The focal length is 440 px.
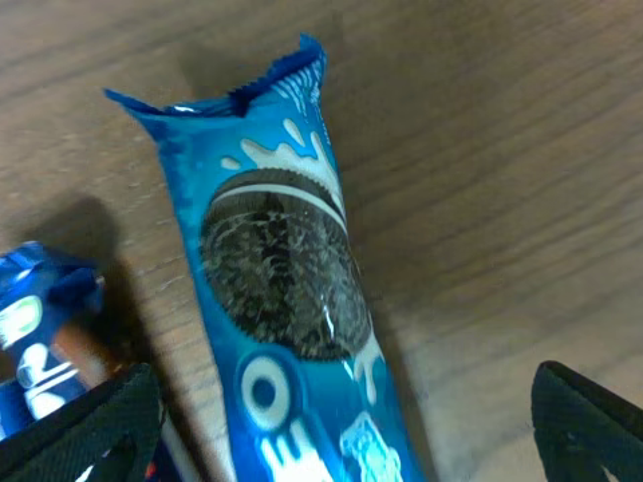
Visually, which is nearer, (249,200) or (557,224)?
(249,200)

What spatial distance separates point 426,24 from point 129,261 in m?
0.120

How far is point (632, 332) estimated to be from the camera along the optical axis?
0.128m

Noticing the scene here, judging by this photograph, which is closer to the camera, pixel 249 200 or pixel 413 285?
pixel 249 200

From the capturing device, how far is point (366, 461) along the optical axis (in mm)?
100

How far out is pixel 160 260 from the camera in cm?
14.2

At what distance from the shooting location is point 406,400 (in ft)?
0.443

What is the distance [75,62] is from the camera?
143mm

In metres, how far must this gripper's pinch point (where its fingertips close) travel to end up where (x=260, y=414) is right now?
0.018

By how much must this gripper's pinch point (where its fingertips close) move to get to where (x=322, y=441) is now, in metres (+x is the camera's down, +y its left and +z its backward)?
(0.010, 0.003, -0.001)

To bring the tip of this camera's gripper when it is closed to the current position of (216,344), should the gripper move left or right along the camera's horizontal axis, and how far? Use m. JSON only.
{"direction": "left", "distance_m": 0.027}

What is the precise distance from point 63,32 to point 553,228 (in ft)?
0.551

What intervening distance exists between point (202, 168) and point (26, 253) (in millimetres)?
67

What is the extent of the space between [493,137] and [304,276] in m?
0.076

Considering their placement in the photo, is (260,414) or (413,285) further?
(413,285)

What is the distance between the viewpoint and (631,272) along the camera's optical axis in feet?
0.418

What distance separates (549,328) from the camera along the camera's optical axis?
130 mm

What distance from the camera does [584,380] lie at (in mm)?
80

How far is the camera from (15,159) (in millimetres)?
146

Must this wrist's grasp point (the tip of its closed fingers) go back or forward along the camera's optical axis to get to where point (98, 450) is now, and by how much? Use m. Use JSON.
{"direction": "back", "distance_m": 0.018}

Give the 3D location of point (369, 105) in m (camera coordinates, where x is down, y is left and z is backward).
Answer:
(-0.042, -0.015, -0.134)

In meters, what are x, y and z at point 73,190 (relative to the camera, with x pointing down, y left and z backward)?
(-0.016, 0.081, -0.144)

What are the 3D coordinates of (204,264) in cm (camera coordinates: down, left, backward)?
(0.5, 2.6, -9.9)

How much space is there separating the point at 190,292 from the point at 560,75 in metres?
0.133
